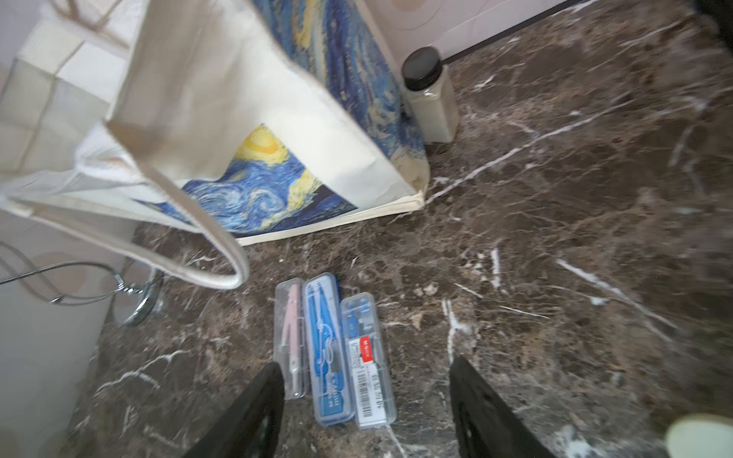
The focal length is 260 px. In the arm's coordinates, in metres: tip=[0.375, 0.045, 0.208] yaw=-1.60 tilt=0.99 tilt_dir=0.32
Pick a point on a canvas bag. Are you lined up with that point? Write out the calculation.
Canvas bag: pixel (215, 83)
Spot straight below the gripper: (456, 364)
Gap right in the image ≈ -0.070 m
Gap up in the image ≈ 0.131 m
Image right, in the arm's axes = (cos(yaw), sin(yaw)) = (cos(-1.60), sin(-1.60)) = (-0.029, -1.000)
Image up, in the arm's axes = (-sin(yaw), cos(yaw)) = (1.000, -0.029)
Move = gap right × image right + gap up × image up = -0.070 × (-0.029, -1.000) + 0.131 × (1.000, -0.029) = (0.133, 0.066) m
Target = tip + move = (0.375, 0.045) + (0.133, 0.066) = (0.508, 0.111) m
Distance to move = √(0.133² + 0.066²) = 0.148 m
Lined up (within 0.02 m)? 0.148 ≥ 0.02, so no
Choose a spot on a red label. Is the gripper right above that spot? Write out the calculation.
Red label: pixel (365, 344)
Spot straight below the gripper: (456, 364)
Gap right in the image ≈ -0.093 m
Gap up in the image ≈ 0.017 m
Image right, in the arm's axes = (cos(yaw), sin(yaw)) = (cos(-1.60), sin(-1.60)) = (-0.029, -1.000)
Image up, in the arm's axes = (-sin(yaw), cos(yaw)) = (1.000, -0.029)
Move = gap right × image right + gap up × image up = -0.093 × (-0.029, -1.000) + 0.017 × (1.000, -0.029) = (0.020, 0.093) m
Target = tip + move = (0.375, 0.045) + (0.020, 0.093) = (0.395, 0.138) m
Distance to move = √(0.020² + 0.093²) = 0.095 m
Lined up (within 0.02 m)? 0.095 ≥ 0.02, so no
